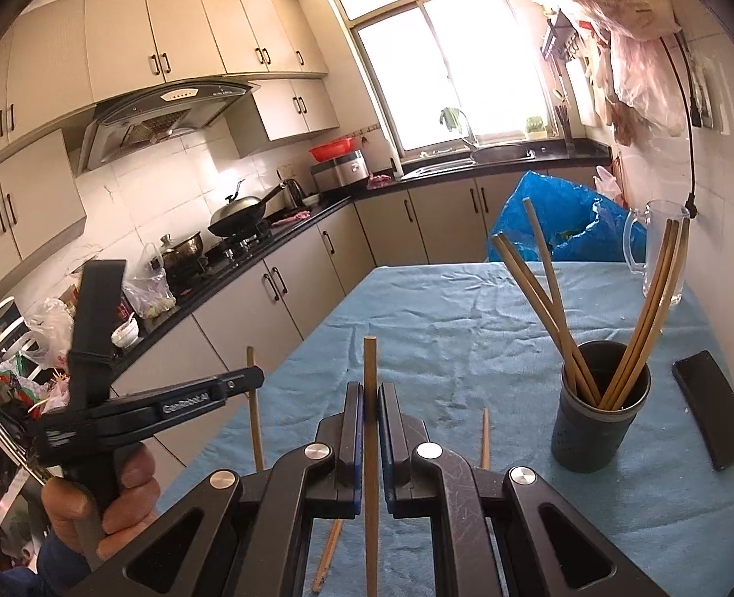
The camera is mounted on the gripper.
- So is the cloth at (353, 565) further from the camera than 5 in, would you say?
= Yes.
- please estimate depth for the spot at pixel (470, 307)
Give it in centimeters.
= 48.9
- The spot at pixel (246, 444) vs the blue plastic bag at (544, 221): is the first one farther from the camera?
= No.
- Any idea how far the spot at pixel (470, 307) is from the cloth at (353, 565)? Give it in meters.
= 0.414
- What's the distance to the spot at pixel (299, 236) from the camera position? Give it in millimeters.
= 1386
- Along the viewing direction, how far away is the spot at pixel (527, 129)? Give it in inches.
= 59.8
